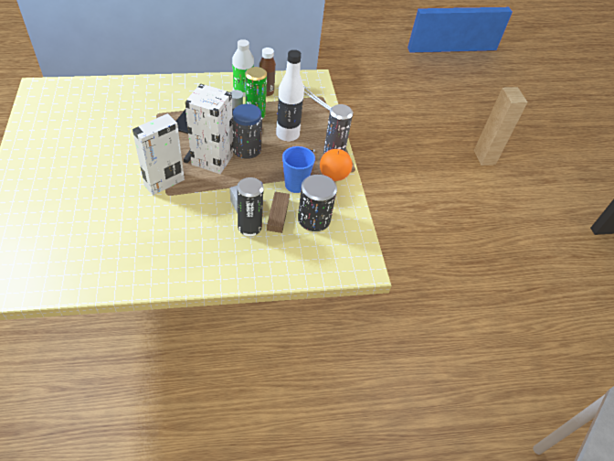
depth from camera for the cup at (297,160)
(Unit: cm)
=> Maybe 122 cm.
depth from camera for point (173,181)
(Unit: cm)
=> Its depth is about 120 cm.
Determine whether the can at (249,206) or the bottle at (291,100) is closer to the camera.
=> The can is closest.
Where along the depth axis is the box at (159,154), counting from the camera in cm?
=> Looks like 111 cm.
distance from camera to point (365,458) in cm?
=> 160 cm or so.
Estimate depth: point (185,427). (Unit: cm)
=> Roughly 160 cm.
